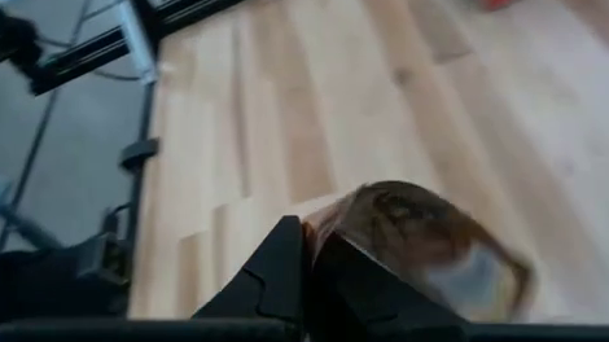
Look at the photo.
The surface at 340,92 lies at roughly 48.2 cm from the camera.
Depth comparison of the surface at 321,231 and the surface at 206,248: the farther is the surface at 206,248.
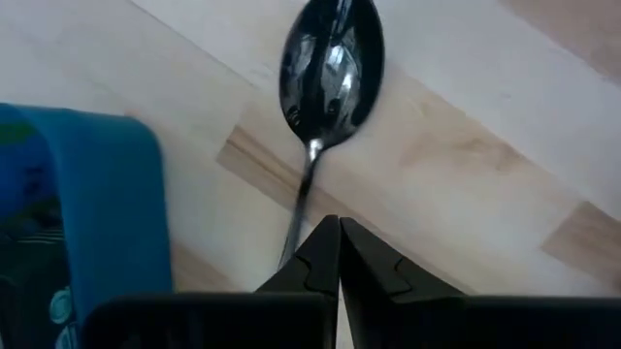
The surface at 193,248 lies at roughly 17.7 cm from the camera.
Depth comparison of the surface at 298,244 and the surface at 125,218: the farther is the surface at 298,244.
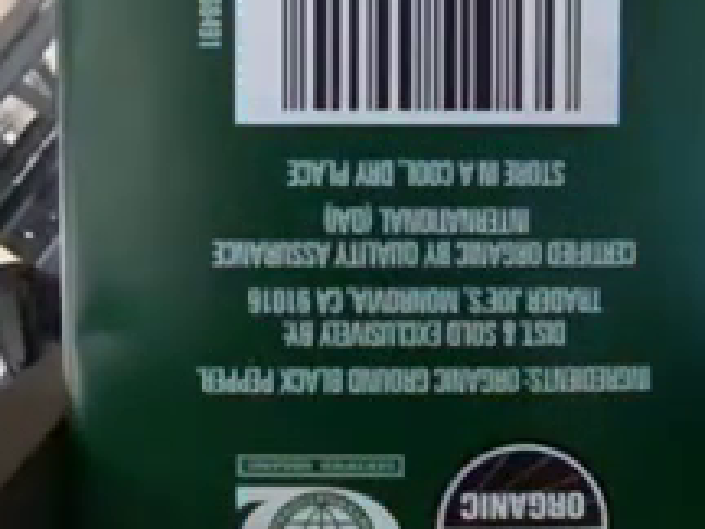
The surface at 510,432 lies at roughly 8.2 cm from the camera.
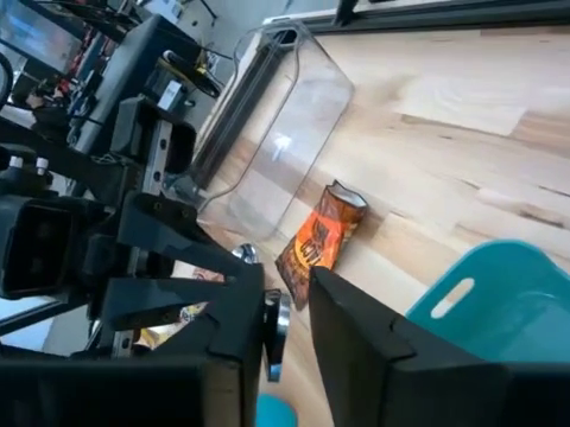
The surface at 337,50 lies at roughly 54.7 cm from the camera.
